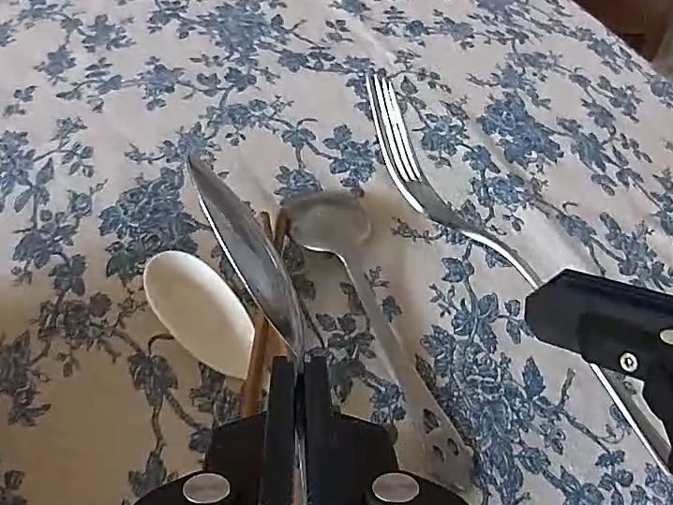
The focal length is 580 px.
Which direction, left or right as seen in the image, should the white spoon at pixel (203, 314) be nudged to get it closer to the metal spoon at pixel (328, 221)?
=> right
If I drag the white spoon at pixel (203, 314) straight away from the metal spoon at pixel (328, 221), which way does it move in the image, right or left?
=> left
